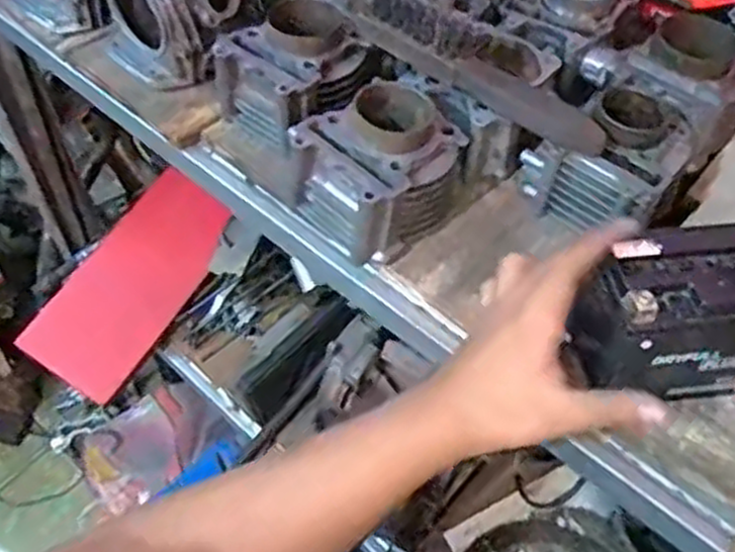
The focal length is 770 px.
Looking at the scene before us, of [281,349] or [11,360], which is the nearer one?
[281,349]

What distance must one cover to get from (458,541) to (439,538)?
25mm

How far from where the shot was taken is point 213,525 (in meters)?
0.44

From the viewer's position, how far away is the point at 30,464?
1.58m

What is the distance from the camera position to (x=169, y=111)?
0.70 meters

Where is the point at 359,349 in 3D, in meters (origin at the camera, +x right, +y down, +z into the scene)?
(-0.009, 0.084, 0.947)

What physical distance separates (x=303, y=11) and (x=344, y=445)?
0.39 meters

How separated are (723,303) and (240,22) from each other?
18.23 inches

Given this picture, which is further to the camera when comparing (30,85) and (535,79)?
(30,85)

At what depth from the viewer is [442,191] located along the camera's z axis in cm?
62.4

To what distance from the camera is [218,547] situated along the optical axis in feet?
1.42

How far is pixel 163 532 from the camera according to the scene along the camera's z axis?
0.43 metres

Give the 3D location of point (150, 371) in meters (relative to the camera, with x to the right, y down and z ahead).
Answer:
(-0.452, 0.192, 1.652)

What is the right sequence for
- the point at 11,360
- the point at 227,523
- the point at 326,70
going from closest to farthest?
the point at 227,523, the point at 326,70, the point at 11,360

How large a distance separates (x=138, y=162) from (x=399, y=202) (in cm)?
95.0

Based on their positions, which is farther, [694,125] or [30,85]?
[30,85]

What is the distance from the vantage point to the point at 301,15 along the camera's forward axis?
0.66 m

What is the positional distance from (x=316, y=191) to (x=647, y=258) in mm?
250

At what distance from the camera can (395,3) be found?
0.62m

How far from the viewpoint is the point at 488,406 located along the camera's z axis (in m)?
0.47

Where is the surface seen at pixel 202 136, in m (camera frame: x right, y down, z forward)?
(-0.146, -0.124, 0.674)

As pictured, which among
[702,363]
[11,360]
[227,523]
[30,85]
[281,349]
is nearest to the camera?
[227,523]

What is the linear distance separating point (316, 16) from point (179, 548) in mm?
446
